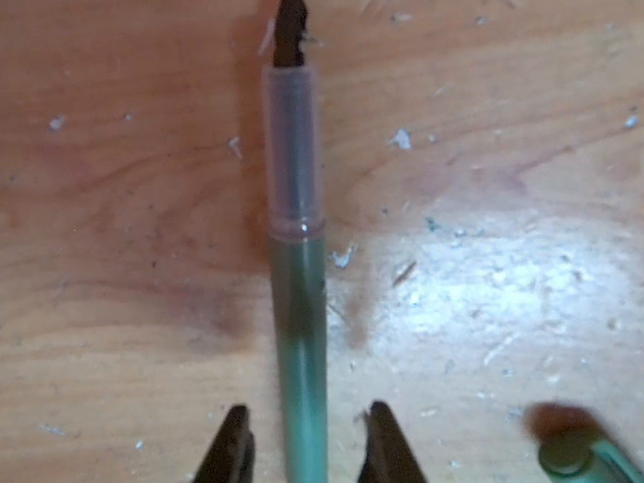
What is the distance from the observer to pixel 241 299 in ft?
0.353

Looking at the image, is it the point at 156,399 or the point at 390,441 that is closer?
the point at 390,441

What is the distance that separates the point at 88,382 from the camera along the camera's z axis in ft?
0.388

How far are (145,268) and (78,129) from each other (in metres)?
0.032

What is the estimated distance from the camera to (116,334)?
0.367 feet

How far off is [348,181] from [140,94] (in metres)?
0.045

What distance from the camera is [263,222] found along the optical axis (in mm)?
99

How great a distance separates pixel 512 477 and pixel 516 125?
92 mm

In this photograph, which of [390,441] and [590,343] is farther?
[590,343]

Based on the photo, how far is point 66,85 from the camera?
85 millimetres

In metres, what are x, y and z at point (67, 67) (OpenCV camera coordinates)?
(-0.050, -0.032, 0.083)

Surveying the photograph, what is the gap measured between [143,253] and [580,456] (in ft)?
0.365

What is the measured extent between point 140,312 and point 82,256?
1.8cm

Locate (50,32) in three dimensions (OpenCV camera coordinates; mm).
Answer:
(-52, -37, 80)

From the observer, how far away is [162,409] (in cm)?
12.3

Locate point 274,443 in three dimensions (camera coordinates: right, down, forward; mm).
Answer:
(-13, 48, 128)

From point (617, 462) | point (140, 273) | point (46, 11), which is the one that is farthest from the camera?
point (617, 462)

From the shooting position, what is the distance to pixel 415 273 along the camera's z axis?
106mm

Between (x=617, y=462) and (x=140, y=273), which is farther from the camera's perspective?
(x=617, y=462)

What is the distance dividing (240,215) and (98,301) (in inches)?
1.58

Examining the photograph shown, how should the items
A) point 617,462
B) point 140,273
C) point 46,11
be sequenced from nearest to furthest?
1. point 46,11
2. point 140,273
3. point 617,462

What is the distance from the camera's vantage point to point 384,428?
0.090 metres

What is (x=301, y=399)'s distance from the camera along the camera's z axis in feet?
0.368
